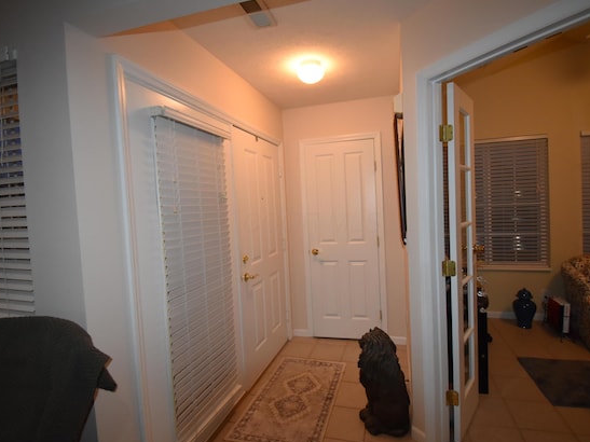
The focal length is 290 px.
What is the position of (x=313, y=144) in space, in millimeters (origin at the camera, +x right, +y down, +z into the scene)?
(208, -828, 3171)

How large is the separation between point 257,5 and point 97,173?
3.69 feet

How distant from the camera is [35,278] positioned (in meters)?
1.33

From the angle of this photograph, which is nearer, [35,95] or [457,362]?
[35,95]

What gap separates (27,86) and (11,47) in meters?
0.21

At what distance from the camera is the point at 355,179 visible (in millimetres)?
3052

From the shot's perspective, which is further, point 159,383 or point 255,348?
point 255,348

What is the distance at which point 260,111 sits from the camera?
9.02 ft

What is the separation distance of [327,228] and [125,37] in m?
2.28

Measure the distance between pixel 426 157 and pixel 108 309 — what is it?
171 cm

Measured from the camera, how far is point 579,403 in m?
1.93

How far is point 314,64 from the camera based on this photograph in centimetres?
214

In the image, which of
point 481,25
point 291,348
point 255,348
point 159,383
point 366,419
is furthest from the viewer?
point 291,348

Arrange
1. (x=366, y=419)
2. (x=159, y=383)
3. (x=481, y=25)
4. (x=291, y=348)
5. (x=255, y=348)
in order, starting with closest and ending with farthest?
(x=481, y=25) → (x=159, y=383) → (x=366, y=419) → (x=255, y=348) → (x=291, y=348)

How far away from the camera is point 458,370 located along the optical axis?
5.41 ft

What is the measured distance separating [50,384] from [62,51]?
1.24 metres

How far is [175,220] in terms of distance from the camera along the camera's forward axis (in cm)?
168

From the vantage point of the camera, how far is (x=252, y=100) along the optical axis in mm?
2616

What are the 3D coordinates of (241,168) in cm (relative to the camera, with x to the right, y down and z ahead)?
(-43, -42, 238)

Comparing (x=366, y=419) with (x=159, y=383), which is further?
(x=366, y=419)

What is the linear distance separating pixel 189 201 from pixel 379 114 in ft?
7.05

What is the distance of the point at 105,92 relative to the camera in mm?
1368

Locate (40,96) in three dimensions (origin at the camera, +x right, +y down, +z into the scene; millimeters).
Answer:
(-1039, -511, 1262)
